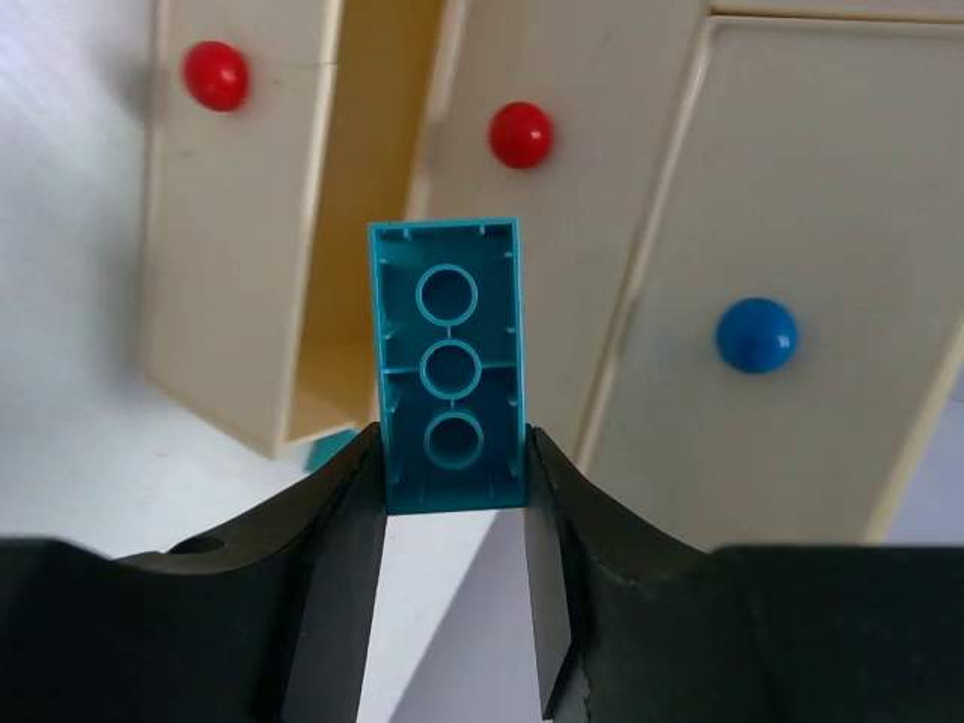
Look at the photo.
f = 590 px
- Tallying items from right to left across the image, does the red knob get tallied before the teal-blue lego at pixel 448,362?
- No
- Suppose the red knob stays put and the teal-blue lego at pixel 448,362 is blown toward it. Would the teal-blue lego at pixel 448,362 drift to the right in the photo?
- No
